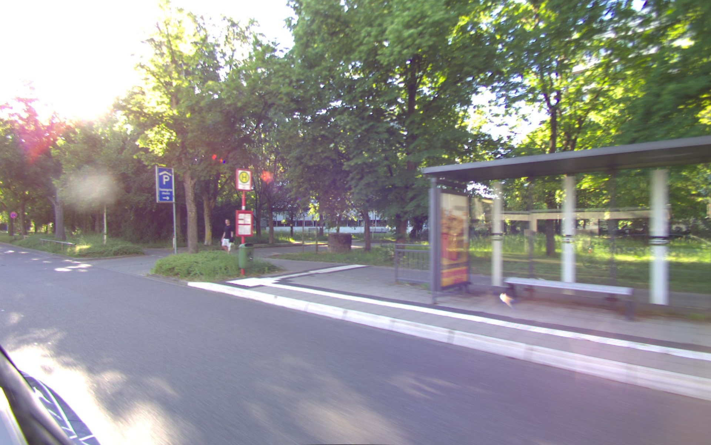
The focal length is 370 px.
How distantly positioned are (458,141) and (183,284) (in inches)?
374

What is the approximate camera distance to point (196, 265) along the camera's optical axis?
1171 centimetres

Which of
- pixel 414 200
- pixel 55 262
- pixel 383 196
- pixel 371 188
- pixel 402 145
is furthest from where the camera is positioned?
pixel 55 262

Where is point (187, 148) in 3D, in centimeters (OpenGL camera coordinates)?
(-640, 279, -1452)

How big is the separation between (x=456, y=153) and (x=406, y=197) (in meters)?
3.12

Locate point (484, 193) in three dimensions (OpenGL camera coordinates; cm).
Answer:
(1167, 234, -3206)

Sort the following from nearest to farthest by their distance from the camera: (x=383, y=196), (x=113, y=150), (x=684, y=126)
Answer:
(x=684, y=126) < (x=383, y=196) < (x=113, y=150)

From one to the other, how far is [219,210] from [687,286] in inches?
1411

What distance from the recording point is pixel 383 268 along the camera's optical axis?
1260 centimetres

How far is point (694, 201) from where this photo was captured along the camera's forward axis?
10.1 m

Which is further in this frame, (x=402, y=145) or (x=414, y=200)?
(x=402, y=145)

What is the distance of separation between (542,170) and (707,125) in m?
3.62

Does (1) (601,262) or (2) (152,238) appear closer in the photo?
(1) (601,262)

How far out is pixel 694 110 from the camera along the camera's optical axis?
762cm

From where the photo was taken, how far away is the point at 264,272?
37.4 ft

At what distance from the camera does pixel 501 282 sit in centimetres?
908

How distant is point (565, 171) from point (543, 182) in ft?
16.8

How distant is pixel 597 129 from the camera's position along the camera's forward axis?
23068 millimetres

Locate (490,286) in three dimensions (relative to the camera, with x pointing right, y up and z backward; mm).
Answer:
(3277, -1466, -8620)

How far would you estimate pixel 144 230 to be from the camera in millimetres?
30537

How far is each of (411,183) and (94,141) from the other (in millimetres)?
18117

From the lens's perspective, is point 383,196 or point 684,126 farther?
point 383,196

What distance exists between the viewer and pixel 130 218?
102 ft
